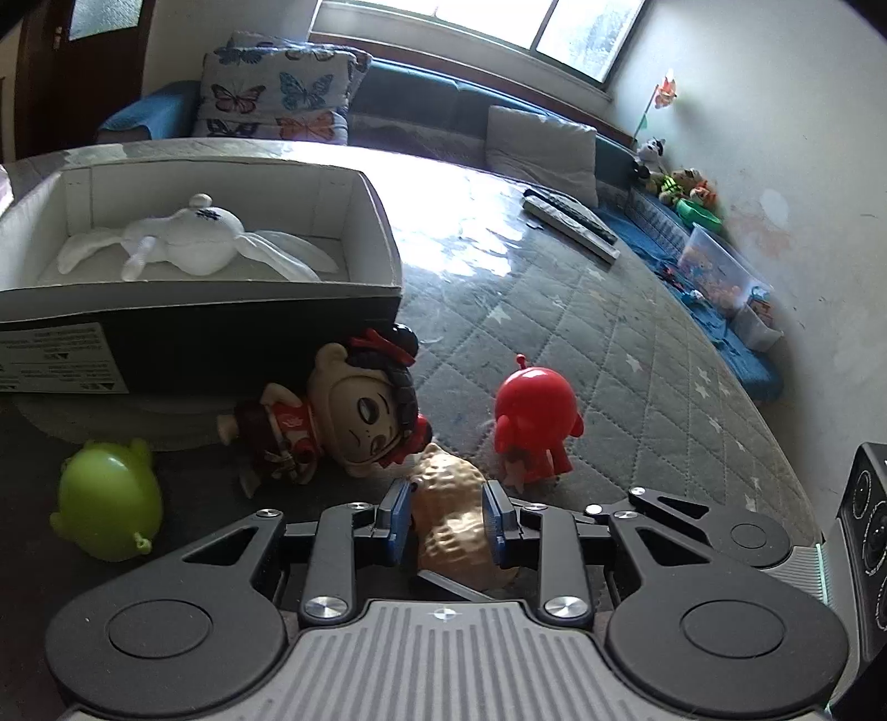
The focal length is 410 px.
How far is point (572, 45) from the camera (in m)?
2.027
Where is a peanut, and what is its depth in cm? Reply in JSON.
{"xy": [452, 526], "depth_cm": 15.1}
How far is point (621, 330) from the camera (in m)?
0.401
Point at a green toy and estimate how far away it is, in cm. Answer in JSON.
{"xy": [108, 499], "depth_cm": 10.8}
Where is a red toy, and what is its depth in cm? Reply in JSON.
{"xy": [535, 421], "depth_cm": 22.1}
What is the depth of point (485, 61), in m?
1.933
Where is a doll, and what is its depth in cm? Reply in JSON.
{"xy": [344, 410], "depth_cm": 16.7}
